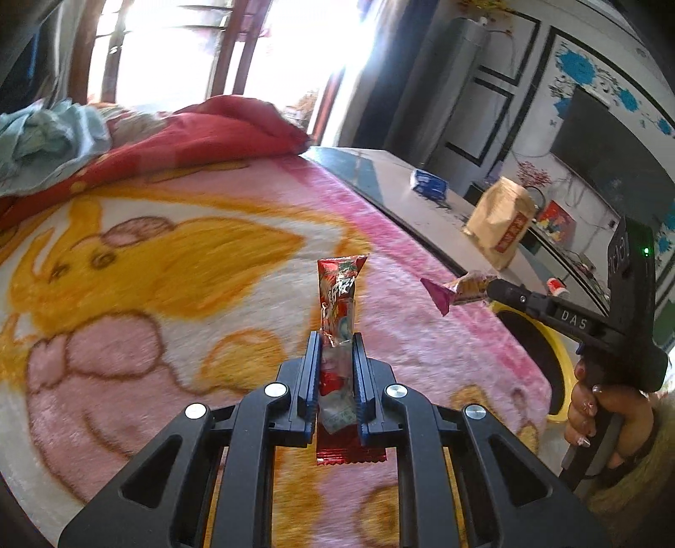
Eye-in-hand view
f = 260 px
Does point (x=260, y=65) fall at a range of less than 100 centimeters from the camera? -> No.
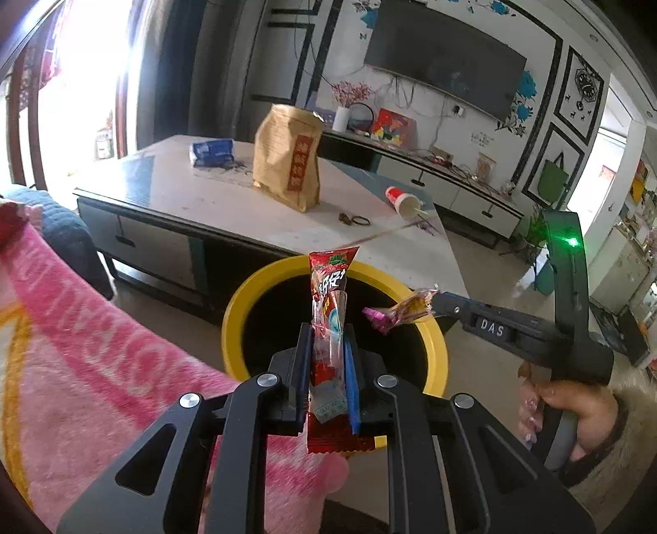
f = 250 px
Does point (x=326, y=192) fall at a range of less than 40 centimeters from the camera? -> No.
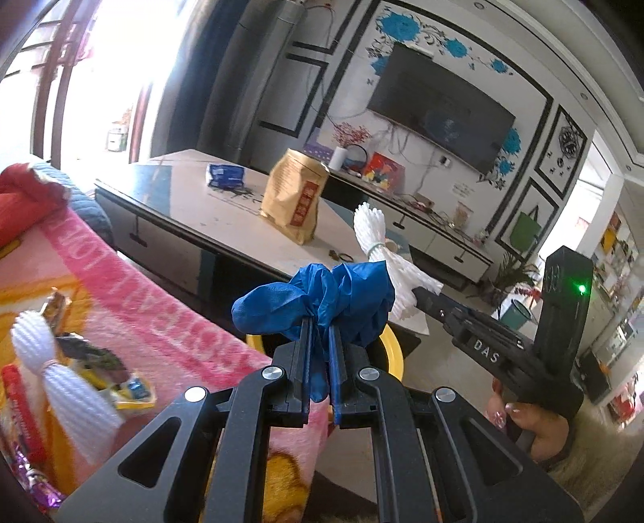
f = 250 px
Does point (x=427, y=335) fall at a range of less than 30 centimeters from the camera? -> No.
